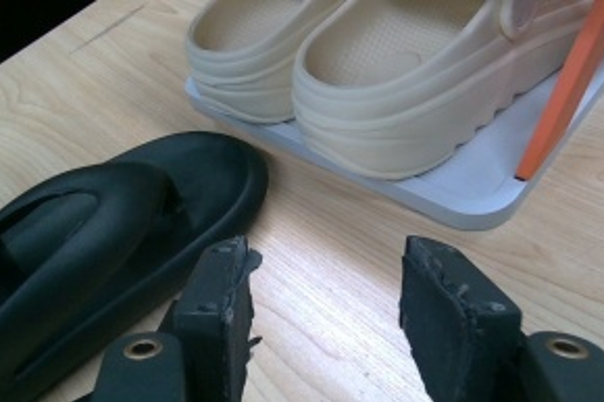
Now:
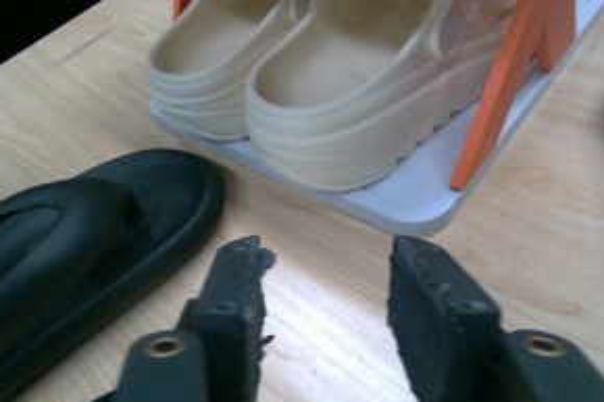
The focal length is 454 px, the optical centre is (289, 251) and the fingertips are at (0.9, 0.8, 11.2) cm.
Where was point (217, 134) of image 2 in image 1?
[258, 116]
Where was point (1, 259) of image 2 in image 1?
[38, 245]
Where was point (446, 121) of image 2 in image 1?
[509, 104]
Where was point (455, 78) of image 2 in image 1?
[523, 55]
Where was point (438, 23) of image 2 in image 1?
out of view
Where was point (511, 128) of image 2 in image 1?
[583, 110]
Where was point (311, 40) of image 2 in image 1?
[362, 14]
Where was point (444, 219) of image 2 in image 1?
[509, 211]
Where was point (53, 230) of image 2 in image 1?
[91, 216]
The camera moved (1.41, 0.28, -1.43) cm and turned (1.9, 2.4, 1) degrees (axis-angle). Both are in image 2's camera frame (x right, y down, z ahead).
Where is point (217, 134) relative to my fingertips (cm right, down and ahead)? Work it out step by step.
Match in image 1: (258, 116)
Lens distortion: small
Without the rotation = (258, 116) rotated by (-1.9, -2.4, -1) degrees = (237, 132)
Disparity in x = 237 − 217 = 20 px
Pixels from centre = 237 − 289 = -52 px
Depth = (focal length × move right − pixels from centre × move ahead) ÷ disparity = (454 × 1.41 − (-52) × (-1.43)) ÷ 20 = (640.14 − 74.36) ÷ 20 = 565.78 ÷ 20 = 28.3 cm
Right of the camera = (x − centre x) × depth ÷ focal length = (217 − 289) × 28.3 ÷ 454 = -4.5 cm
Down from the camera = (y − centre y) × depth ÷ focal length = (134 − 251) × 28.3 ÷ 454 = -7.3 cm
From the fingertips = (right, down, depth) − fingertips = (-4.5, -7.3, 28.3) − (0.9, 0.8, 11.2) = (-5.4, -8.1, 17.1) cm
Is that point where the fingertips would close? no
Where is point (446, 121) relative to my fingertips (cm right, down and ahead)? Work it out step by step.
Match in image 1: (509, 104)
Lens distortion: small
Without the rotation = (509, 104) rotated by (-1.9, -2.4, -1) degrees = (482, 120)
Disparity in x = 482 − 446 = 36 px
Pixels from centre = 482 − 289 = 193 px
Depth = (focal length × move right − pixels from centre × move ahead) ÷ disparity = (454 × 1.41 − 193 × (-1.43)) ÷ 36 = (640.14 − (-275.99)) ÷ 36 = 916.13 ÷ 36 = 25.4 cm
Right of the camera = (x − centre x) × depth ÷ focal length = (446 − 289) × 25.4 ÷ 454 = 8.8 cm
Down from the camera = (y − centre y) × depth ÷ focal length = (121 − 251) × 25.4 ÷ 454 = -7.3 cm
From the fingertips = (right, down, depth) − fingertips = (8.8, -7.3, 25.4) − (0.9, 0.8, 11.2) = (7.9, -8.1, 14.2) cm
Is that point where the fingertips would close? no
